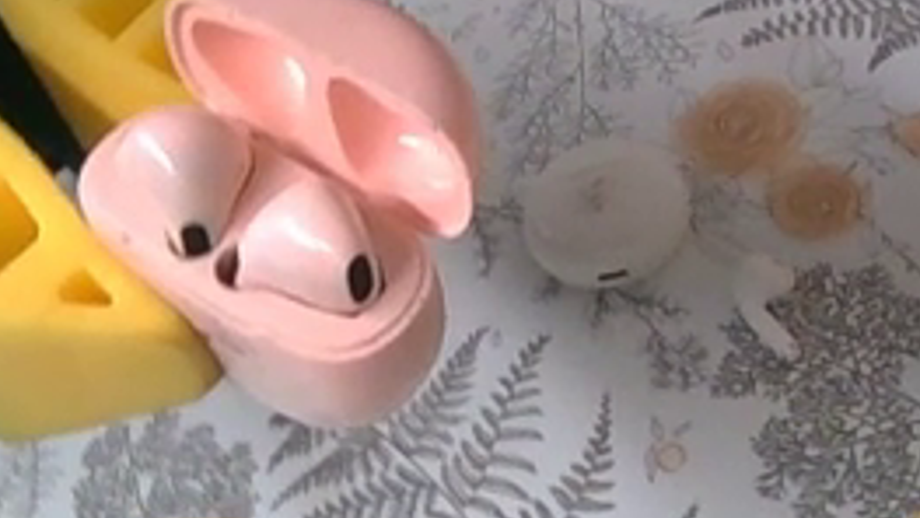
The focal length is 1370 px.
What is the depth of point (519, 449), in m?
0.366
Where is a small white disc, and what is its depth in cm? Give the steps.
Location: (613, 218)
Endpoints: (521, 225), (687, 201)
Span in pixels = √((687 - 521)² + (225 - 201)²) = 168 px
True span ≈ 4.9 cm
Distance from the camera = focal length · true span / span in pixels = 1370 · 4.9 / 168 = 40.0 cm
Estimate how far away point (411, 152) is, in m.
0.157
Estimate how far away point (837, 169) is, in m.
0.406
